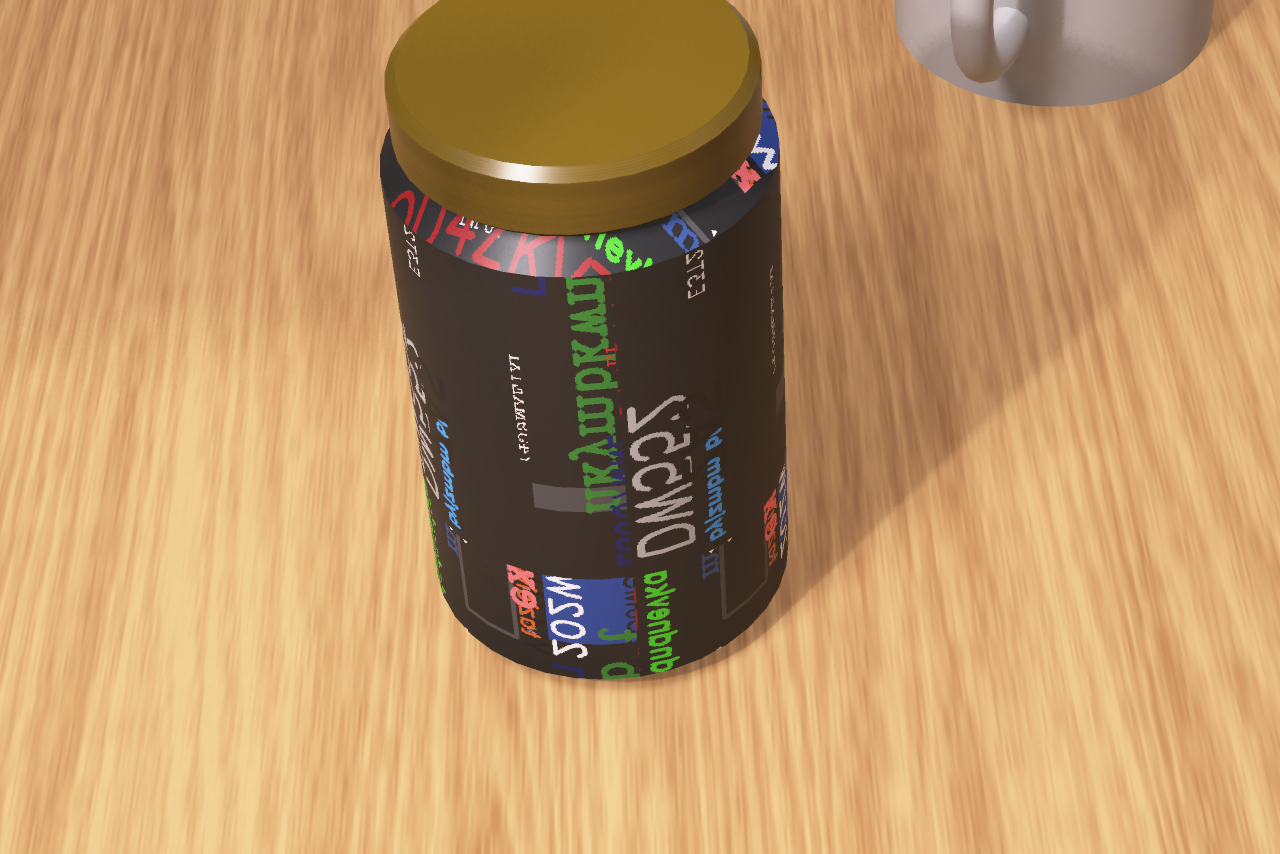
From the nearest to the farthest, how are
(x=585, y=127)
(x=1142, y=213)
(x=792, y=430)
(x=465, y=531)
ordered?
(x=585, y=127), (x=465, y=531), (x=792, y=430), (x=1142, y=213)

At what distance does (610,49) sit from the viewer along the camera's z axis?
0.493 m

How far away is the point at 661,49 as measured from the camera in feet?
1.616

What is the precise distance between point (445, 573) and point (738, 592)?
59 millimetres

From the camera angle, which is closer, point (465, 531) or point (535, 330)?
point (535, 330)

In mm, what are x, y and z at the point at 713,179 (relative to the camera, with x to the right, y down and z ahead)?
(13, -42, 482)

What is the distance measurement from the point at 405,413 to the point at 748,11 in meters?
0.168

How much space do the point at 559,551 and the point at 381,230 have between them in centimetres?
16.2

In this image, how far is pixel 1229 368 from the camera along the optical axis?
615 mm

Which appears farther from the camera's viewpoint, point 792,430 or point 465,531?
point 792,430

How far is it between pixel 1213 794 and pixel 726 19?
0.563ft

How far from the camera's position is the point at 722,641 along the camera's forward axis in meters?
0.553

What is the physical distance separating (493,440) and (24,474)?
0.145 m

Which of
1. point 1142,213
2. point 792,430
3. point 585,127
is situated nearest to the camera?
point 585,127

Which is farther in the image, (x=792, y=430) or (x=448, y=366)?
(x=792, y=430)

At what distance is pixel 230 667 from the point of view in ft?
1.853

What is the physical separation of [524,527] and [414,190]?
0.230ft

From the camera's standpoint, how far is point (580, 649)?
544mm

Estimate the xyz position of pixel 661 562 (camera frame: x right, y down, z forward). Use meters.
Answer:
(0.004, 0.026, 0.529)

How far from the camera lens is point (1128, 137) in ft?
2.220

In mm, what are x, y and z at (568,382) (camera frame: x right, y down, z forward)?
(-13, -8, 496)

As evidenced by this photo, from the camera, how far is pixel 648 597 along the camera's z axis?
535 millimetres

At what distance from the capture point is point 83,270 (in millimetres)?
660
